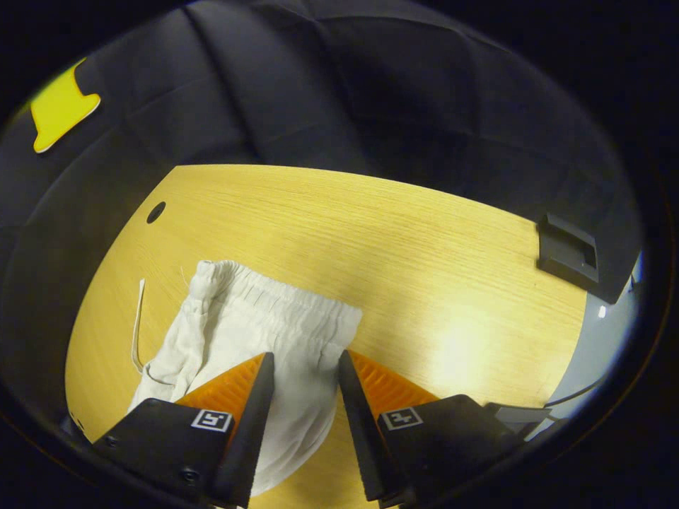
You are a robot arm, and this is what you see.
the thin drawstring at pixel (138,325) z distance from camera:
20.1 cm
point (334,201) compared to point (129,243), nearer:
Point (334,201)
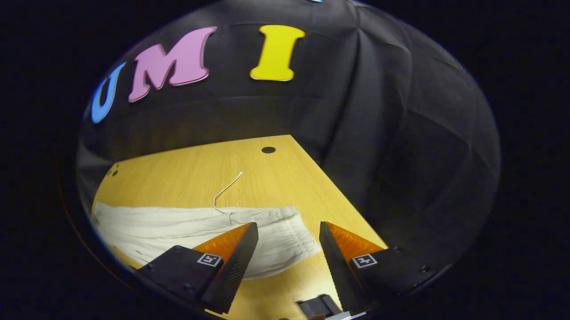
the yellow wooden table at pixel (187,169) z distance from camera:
43.6 cm
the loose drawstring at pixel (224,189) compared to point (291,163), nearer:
The loose drawstring at pixel (224,189)
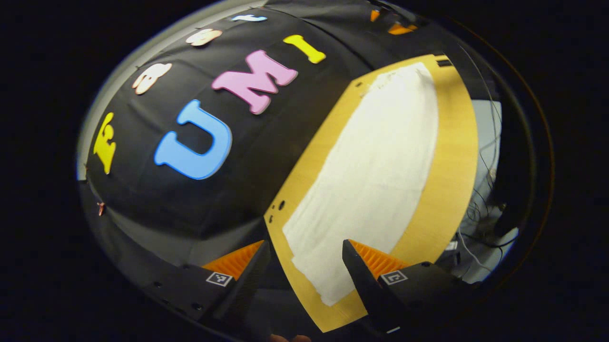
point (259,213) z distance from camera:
79.3 cm
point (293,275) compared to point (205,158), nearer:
Point (293,275)
